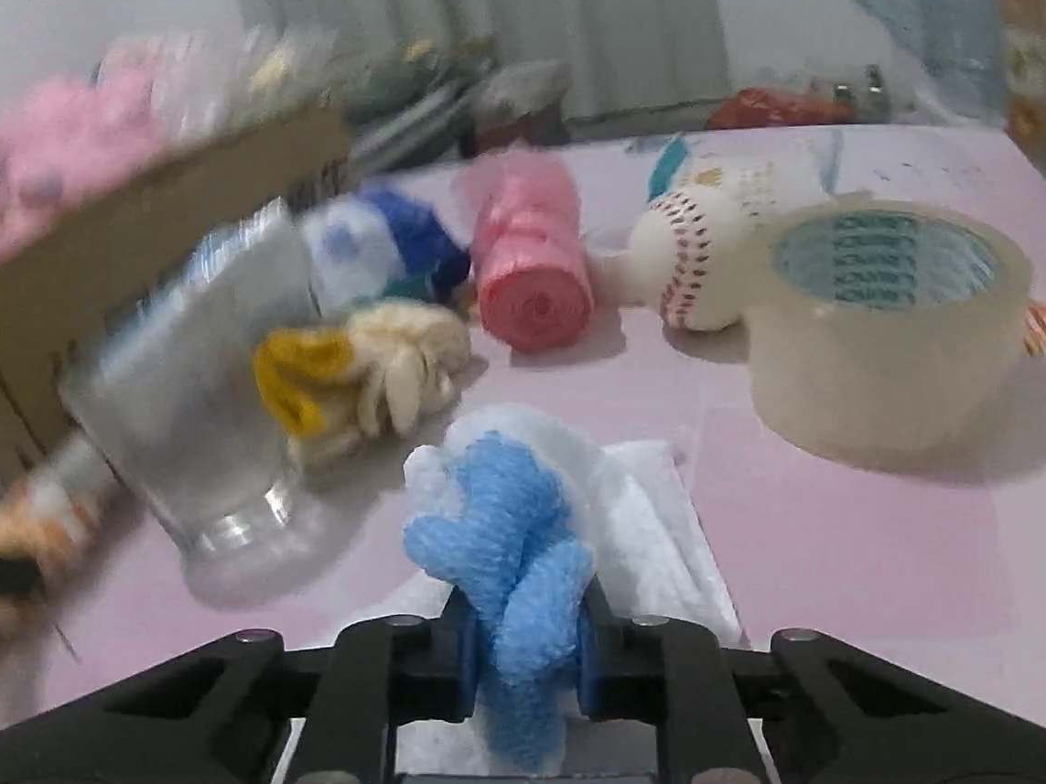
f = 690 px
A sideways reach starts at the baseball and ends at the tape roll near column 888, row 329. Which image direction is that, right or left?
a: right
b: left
a

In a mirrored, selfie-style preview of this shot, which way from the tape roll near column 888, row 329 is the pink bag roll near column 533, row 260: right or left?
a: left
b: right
b

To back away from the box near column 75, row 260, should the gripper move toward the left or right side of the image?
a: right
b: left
a

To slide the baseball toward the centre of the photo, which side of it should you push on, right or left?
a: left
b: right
b

